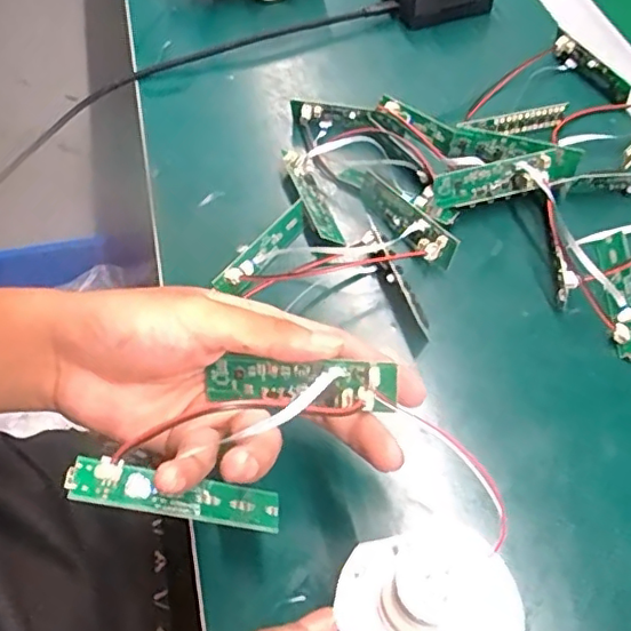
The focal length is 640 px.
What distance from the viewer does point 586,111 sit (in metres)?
0.467

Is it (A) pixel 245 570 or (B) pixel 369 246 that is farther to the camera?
(B) pixel 369 246

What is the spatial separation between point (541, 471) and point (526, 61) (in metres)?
0.334

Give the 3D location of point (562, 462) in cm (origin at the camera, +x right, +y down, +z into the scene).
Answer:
(12.3, 7.3, 31.8)

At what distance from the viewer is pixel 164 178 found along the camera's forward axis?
0.462m

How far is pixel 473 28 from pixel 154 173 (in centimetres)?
29.1

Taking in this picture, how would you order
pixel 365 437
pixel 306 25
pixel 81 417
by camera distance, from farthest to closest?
pixel 306 25 > pixel 81 417 > pixel 365 437

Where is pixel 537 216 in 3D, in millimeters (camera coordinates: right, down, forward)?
(143, -64, 412)

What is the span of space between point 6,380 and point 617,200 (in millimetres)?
374

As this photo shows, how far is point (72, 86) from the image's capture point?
5.794 ft

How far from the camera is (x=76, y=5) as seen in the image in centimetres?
197.4

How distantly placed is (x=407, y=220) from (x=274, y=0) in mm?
287

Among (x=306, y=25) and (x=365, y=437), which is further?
(x=306, y=25)

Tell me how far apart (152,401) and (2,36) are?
200.8cm

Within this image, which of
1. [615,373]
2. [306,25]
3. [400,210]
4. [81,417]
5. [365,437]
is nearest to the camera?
[365,437]

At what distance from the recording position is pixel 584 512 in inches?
11.93

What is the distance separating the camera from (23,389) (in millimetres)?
287

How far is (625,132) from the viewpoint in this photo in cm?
44.7

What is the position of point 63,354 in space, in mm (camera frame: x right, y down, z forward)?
(-108, 17, 274)

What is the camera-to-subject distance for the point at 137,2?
22.54 inches

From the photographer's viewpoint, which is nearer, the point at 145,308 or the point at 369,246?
the point at 145,308

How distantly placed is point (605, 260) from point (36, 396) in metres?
0.320

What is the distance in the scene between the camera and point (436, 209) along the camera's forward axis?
0.402 meters
